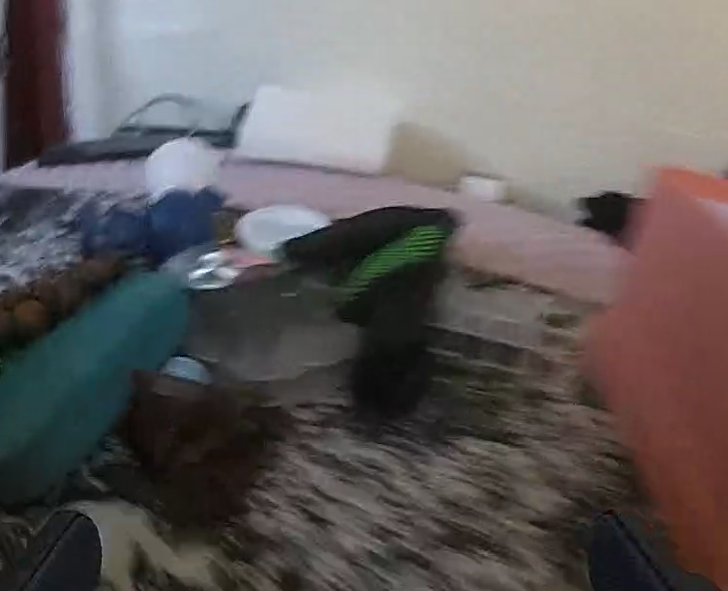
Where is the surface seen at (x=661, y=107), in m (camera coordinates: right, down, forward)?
(0.296, -0.191, 0.536)

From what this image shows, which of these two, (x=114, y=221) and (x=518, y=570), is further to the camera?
(x=114, y=221)

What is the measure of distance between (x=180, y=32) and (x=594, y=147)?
51.9 centimetres

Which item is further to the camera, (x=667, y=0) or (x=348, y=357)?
(x=667, y=0)

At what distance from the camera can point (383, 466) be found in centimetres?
26.1

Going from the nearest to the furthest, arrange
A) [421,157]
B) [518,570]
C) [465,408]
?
[518,570], [465,408], [421,157]

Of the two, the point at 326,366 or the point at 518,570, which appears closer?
the point at 518,570

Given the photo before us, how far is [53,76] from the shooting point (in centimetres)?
81.4

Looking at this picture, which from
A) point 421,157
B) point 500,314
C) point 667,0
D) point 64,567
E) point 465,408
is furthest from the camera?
point 421,157

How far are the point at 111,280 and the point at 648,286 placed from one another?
0.895 ft

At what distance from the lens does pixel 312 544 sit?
22.1 cm

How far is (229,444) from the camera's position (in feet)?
0.804

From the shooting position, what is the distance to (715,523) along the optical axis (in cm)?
19.8

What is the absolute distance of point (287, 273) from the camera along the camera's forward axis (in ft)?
1.132

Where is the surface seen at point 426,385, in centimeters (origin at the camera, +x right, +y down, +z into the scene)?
(3.3, 4.7, 31.4)

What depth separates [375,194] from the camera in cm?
54.6

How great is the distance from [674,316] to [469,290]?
0.159 m

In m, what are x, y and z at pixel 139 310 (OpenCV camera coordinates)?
(-0.107, 0.006, 0.279)

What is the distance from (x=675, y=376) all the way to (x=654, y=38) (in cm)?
41.9

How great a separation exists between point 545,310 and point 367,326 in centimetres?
16.6

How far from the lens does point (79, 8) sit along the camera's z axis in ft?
2.451

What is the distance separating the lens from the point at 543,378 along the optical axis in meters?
0.328

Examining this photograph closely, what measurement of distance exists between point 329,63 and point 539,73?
23.3cm
